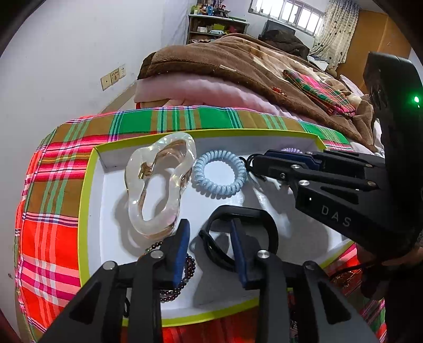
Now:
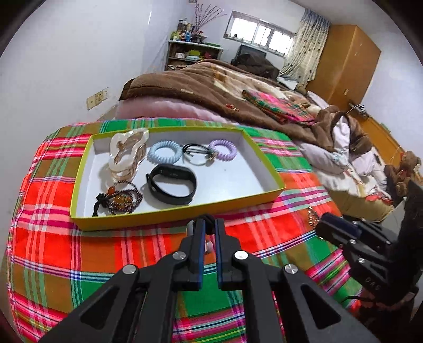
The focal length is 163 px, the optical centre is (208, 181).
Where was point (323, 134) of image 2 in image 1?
[366, 129]
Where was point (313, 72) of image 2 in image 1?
[344, 55]
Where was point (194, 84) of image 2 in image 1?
[233, 59]
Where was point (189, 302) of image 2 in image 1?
out of view
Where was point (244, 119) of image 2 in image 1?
[297, 109]
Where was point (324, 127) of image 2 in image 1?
[366, 121]
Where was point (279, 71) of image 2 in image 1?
[309, 50]
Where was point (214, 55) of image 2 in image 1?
[240, 30]
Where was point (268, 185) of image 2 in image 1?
hidden
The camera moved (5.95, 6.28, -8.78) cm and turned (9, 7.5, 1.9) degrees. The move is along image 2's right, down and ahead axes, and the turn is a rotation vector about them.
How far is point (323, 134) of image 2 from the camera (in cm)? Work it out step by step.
Same point in image 1: (366, 129)
Lens distortion: too large to triangulate
Estimated depth ≈ 64.1 cm
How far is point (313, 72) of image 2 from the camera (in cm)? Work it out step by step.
Same point in image 1: (344, 55)
Lens distortion: too large to triangulate
Estimated depth ≈ 169.6 cm
